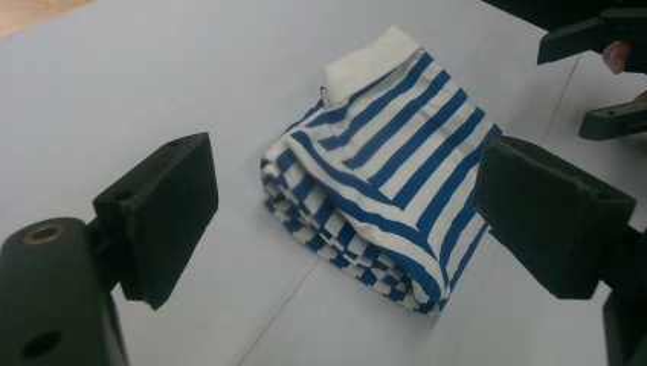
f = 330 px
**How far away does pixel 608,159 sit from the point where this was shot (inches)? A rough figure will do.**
11in

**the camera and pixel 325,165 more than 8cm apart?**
yes

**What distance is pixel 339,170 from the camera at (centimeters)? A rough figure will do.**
20cm

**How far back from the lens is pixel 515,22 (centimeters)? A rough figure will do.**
38cm

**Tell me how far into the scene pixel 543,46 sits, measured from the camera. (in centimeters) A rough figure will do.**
25cm

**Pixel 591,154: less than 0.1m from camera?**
no

